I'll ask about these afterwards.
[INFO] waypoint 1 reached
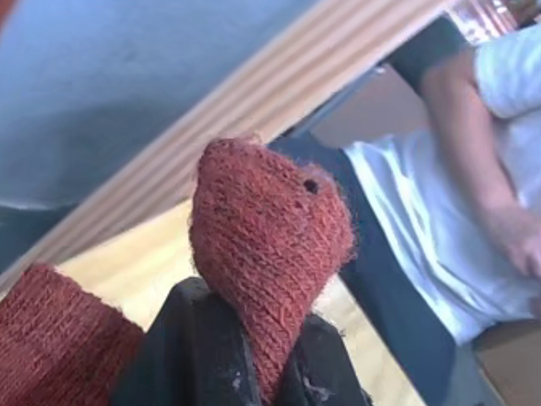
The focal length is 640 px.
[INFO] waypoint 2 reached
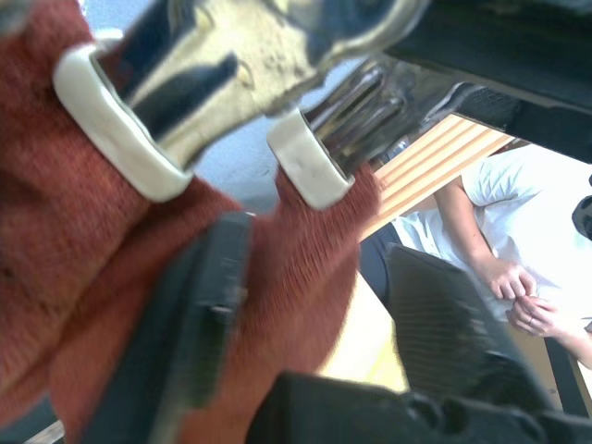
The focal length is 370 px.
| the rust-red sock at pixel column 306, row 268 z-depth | 8.3 cm |
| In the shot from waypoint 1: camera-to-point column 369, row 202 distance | 101.9 cm |
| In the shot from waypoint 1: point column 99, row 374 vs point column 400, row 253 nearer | point column 99, row 374 |
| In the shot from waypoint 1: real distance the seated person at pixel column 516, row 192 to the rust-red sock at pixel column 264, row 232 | 88.3 cm |
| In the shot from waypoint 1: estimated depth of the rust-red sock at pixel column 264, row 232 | 7.8 cm |
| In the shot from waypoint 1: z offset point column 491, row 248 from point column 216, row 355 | 85.4 cm |
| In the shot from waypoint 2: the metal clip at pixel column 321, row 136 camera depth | 8.0 cm |
